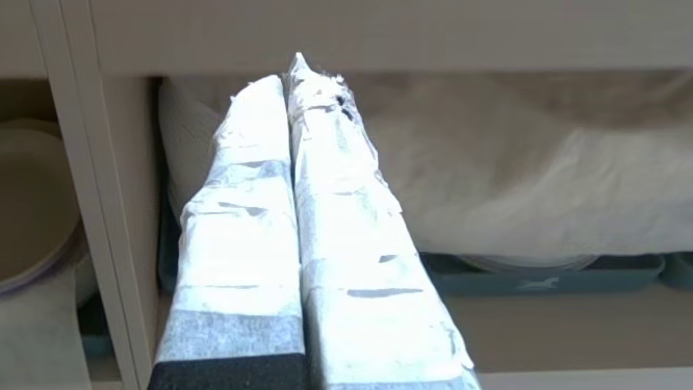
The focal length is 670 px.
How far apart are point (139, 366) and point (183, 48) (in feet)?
1.197

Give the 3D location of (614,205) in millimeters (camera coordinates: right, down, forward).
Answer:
(237, 7, 655)

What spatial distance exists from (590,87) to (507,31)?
0.270m

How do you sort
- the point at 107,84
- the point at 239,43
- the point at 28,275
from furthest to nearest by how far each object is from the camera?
the point at 28,275 → the point at 107,84 → the point at 239,43

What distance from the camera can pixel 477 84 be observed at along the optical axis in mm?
586

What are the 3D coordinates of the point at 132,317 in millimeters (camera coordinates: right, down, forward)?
(-179, 103, 554)

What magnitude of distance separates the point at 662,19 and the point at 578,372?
1.406 feet

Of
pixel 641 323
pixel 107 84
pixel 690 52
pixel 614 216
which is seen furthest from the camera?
pixel 641 323

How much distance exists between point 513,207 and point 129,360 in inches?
14.54

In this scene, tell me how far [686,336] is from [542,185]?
0.865 feet

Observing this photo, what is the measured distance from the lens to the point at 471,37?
14.29 inches

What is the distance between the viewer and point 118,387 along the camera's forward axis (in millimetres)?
642

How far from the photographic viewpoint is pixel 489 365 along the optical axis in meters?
0.696

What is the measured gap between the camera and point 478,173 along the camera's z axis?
0.593 m

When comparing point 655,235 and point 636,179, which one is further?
point 655,235

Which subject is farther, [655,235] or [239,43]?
[655,235]

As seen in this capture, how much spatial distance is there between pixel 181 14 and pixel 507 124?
34.7 centimetres

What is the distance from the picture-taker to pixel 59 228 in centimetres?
62.6

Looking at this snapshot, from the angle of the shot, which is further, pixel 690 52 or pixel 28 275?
pixel 28 275

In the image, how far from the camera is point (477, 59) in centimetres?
37.7

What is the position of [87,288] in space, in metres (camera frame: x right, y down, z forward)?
(-0.248, 0.091, 0.626)

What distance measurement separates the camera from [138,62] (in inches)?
13.84

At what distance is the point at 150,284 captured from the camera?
0.599 metres
